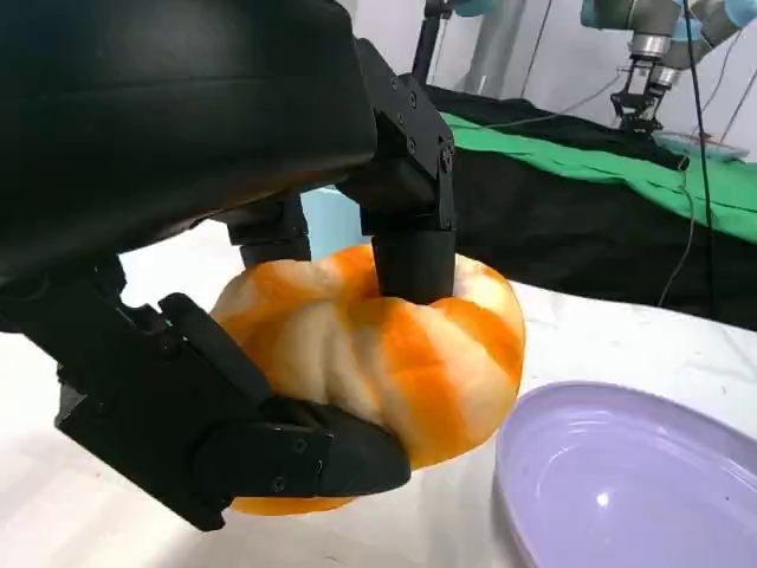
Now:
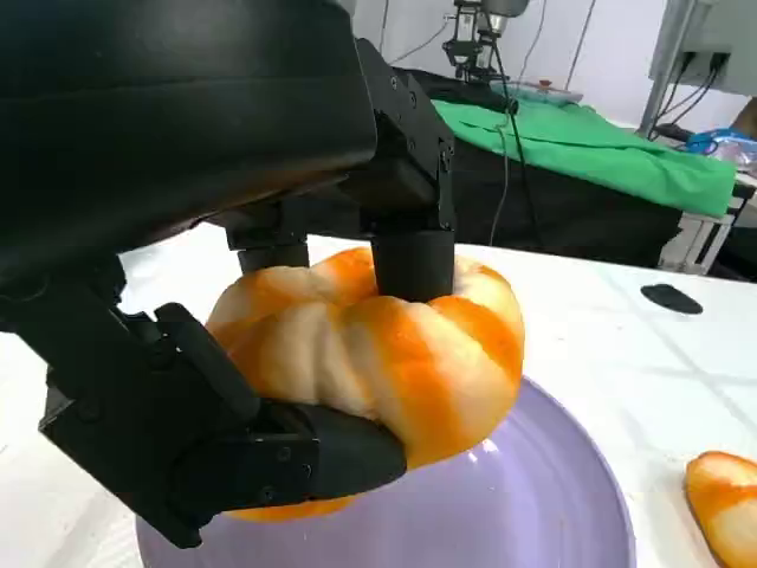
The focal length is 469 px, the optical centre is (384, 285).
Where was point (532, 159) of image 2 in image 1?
[721, 225]
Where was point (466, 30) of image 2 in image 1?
[640, 83]
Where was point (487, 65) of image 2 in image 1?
[651, 117]
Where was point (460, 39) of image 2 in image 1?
[632, 92]
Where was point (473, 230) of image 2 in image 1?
[642, 290]
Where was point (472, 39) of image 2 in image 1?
[645, 92]
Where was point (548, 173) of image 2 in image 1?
[736, 241]
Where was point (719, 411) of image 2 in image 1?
out of view
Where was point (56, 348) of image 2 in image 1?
on the gripper
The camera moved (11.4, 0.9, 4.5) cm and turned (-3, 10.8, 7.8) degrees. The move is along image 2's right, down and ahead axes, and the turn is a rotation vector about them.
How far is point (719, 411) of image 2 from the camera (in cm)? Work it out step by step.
In image 1: out of view, so can't triangulate
Depth ~ 31.1 cm
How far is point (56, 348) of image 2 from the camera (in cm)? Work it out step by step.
In image 1: it moves with the camera, so can't triangulate
Depth ~ 6.8 cm
